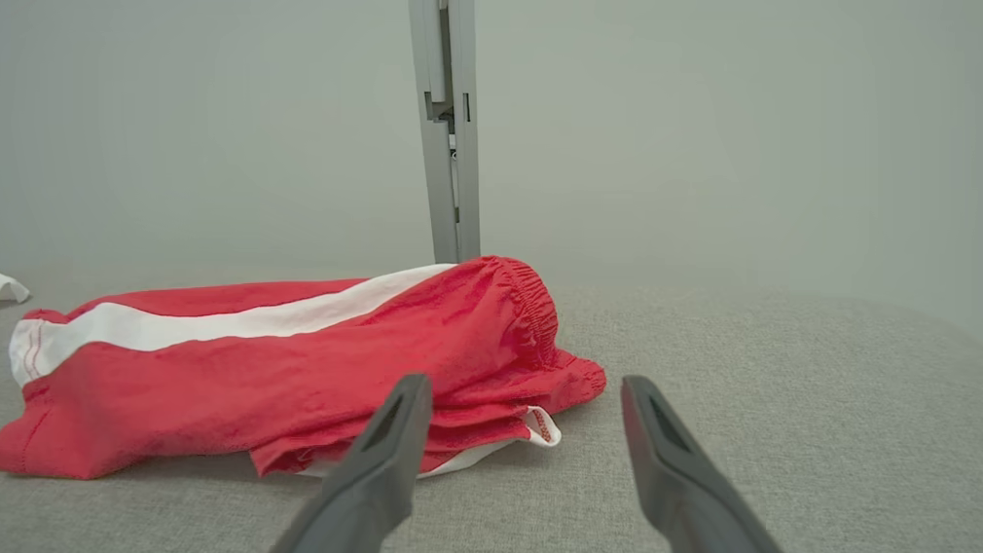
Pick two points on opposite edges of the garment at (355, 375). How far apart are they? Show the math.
True span ≈ 31.6 cm
Edge pixels: (24, 409), (570, 354)
Span in pixels = √((570 - 24)² + (409 - 354)²) = 549 px
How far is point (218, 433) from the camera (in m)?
0.220
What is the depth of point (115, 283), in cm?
44.9
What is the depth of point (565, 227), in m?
0.730
